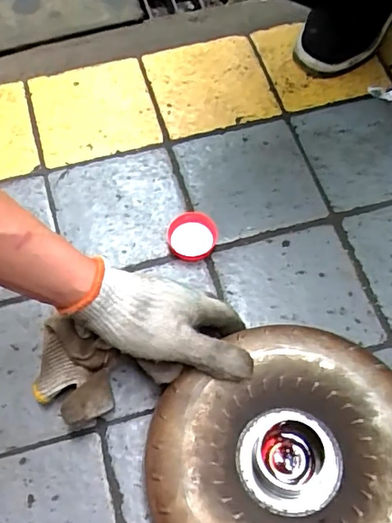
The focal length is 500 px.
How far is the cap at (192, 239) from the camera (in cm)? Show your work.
Opposite edges: (192, 211), (192, 262)
True span ≈ 5.7 cm
Apparent span = 262 - 211 = 51 px
Distance from the camera = focal length * true span / apparent span = 500 * 5.7 / 51 = 55.9 cm
